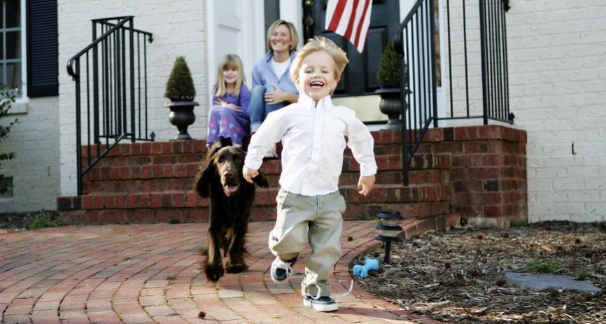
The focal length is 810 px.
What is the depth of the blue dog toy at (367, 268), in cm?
405.9
